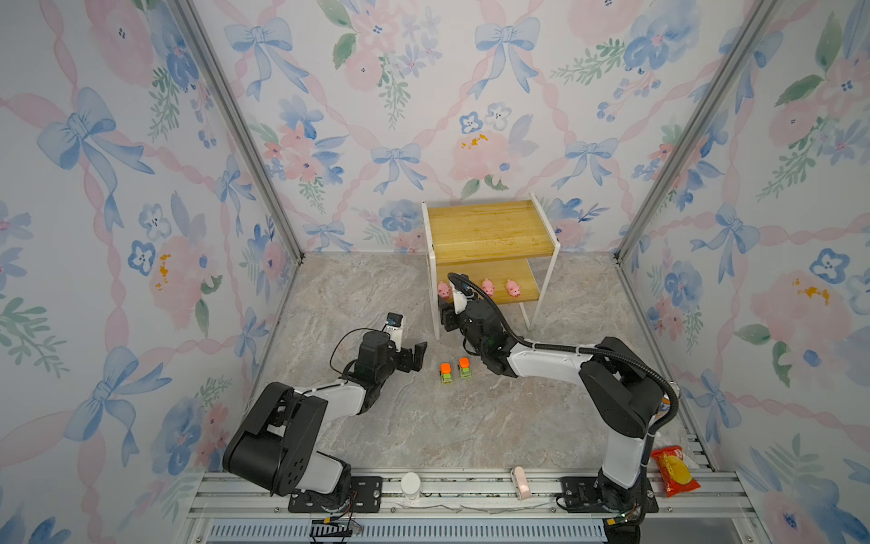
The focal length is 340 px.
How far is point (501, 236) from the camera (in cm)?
80.4
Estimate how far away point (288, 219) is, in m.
1.144
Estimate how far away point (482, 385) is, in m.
0.924
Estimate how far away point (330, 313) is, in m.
1.068
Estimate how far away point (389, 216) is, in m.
1.137
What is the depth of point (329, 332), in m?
1.023
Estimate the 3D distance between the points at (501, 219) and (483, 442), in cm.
55.1
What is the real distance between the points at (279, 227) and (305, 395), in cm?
79.7
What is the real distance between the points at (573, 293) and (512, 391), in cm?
41.3
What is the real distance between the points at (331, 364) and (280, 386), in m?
0.222
